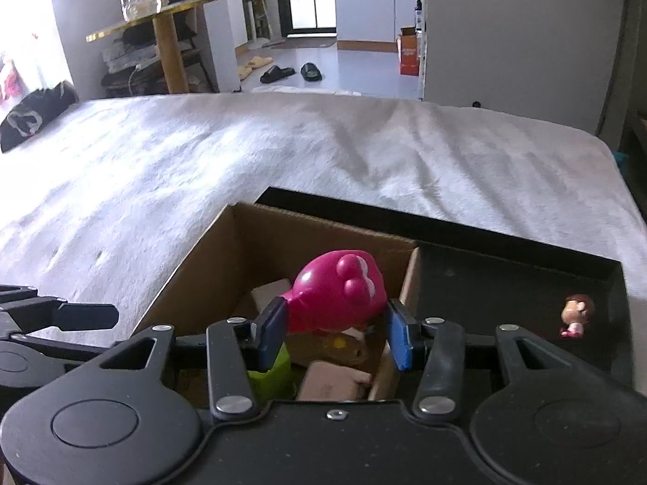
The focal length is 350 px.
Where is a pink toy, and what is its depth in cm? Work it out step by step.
Location: (339, 292)
Opposite edges: (326, 253), (341, 331)
Span in pixels = sqrt((341 - 326)^2 + (331 - 253)^2) = 79 px
Real span ≈ 3.1 cm
Distance = focal length * real span / span in pixels = 350 * 3.1 / 79 = 13.7 cm
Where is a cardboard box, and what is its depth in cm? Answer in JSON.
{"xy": [253, 245], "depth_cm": 29.1}
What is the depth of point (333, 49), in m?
2.651
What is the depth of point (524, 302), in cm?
29.2
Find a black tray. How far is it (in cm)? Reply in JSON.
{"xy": [480, 279], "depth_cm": 31.8}
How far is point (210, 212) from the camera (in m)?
0.412
